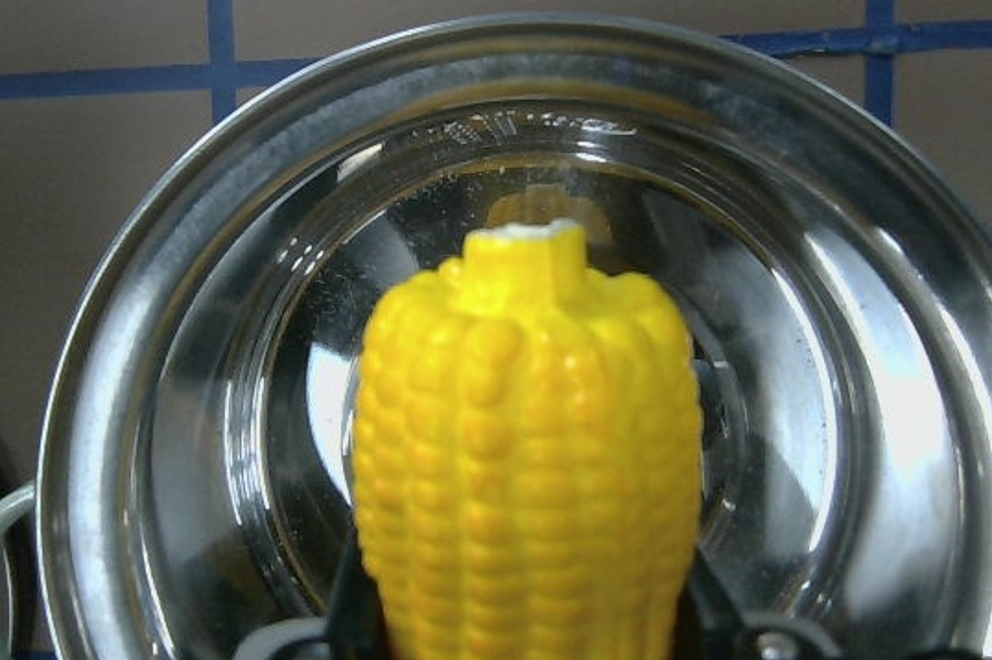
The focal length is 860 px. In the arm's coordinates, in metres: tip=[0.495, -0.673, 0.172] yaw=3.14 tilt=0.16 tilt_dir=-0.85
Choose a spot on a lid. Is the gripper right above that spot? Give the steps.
Lid: pixel (865, 329)
Going straight down, the gripper lands at: (517, 574)
Error right in the picture ~ 0.088 m
Error up in the picture ~ 0.040 m
Picture right, in the arm's axes = (cos(yaw), sin(yaw)) = (cos(3.14), sin(3.14)) = (-1.000, 0.002)
Picture up, in the arm's axes = (-sin(yaw), cos(yaw)) = (-0.002, -1.000)
Move = error right * picture right + error up * picture up = 0.088 * (-1.000, 0.002) + 0.040 * (-0.002, -1.000) = (-0.088, -0.040) m
Goal = tip + move = (0.495, -0.673) + (-0.088, -0.040) = (0.407, -0.713) m
Length of the move = sqrt((-0.088)**2 + (-0.040)**2) = 0.097 m
Lined up (within 0.02 m)? 0.097 >= 0.02, so no
